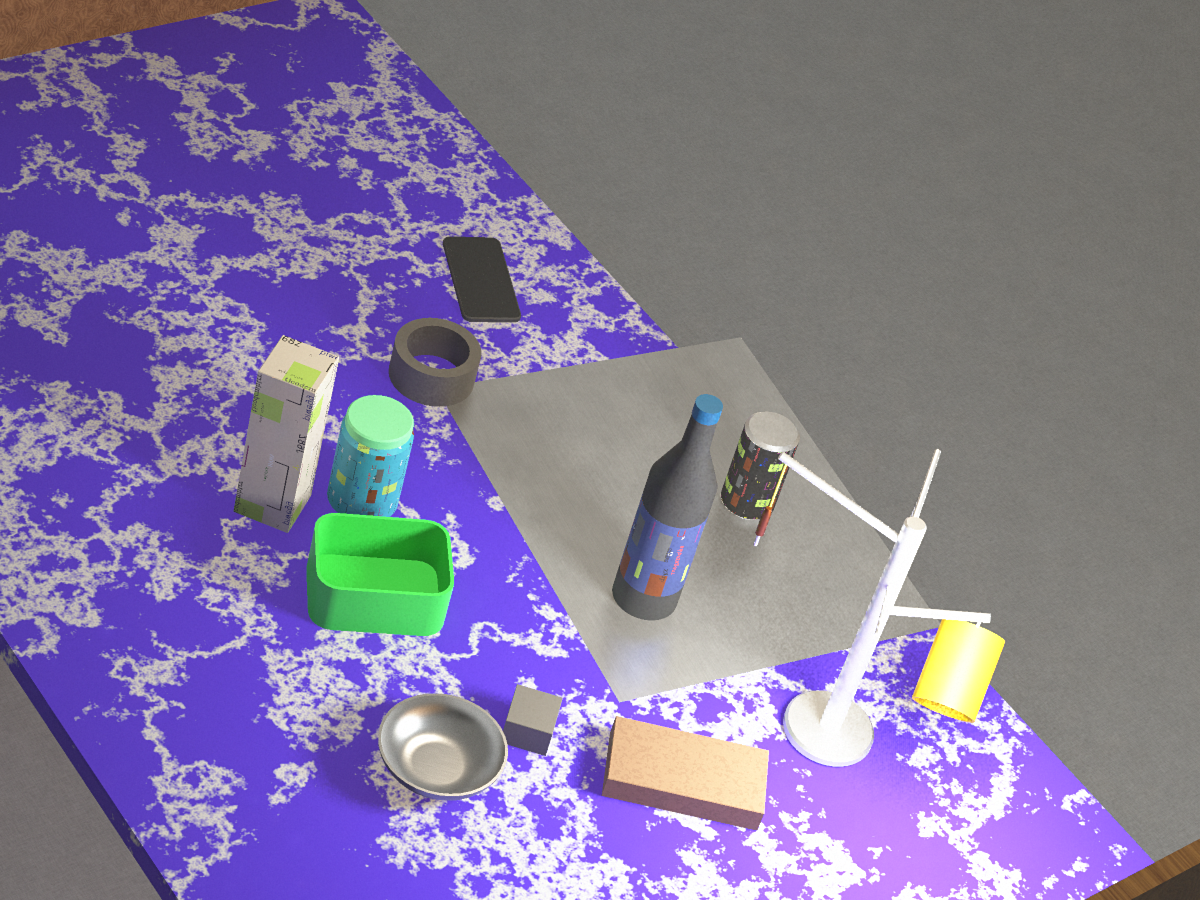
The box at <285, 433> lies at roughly 2.86 m from the camera.
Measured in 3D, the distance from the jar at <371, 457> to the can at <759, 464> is 0.46 m.
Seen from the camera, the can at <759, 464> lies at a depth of 3.07 m.
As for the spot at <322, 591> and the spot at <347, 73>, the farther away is the spot at <347, 73>.
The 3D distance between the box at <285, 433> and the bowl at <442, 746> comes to 0.38 m.
